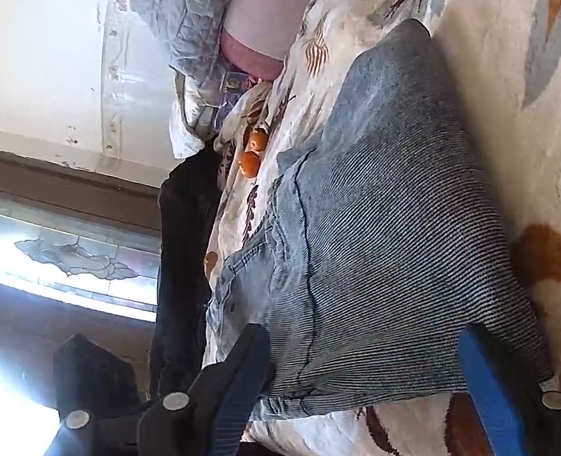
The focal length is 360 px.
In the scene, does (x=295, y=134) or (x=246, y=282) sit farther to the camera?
(x=295, y=134)

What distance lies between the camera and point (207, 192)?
3.222ft

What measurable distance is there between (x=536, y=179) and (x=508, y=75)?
51 mm

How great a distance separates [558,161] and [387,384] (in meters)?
0.10

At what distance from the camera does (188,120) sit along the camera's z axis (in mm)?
963

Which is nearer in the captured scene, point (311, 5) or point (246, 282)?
point (246, 282)

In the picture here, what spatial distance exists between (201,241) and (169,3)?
579mm

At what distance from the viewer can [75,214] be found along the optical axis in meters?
1.38

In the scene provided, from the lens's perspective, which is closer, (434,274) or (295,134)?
(434,274)

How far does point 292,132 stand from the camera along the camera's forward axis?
1.477 feet

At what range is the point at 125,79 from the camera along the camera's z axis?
1184mm

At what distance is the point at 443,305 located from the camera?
113 millimetres

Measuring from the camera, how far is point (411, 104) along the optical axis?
145mm

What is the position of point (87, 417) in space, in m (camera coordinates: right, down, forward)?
(-0.053, 0.047, 0.076)

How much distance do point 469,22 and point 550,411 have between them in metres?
0.18

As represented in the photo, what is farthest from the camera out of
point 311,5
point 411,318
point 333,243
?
point 311,5

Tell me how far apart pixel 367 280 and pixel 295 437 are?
0.634ft

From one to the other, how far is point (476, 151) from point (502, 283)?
0.200ft

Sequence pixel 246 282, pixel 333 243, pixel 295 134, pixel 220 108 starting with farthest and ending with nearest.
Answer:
pixel 220 108 > pixel 295 134 > pixel 246 282 > pixel 333 243

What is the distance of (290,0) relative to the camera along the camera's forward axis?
633 mm

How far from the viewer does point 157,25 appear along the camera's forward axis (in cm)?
78.5

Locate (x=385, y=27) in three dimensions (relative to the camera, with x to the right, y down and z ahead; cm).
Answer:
(7.7, -16.3, 25.3)

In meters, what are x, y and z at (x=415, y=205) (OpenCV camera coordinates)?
(0.051, -0.009, 0.130)
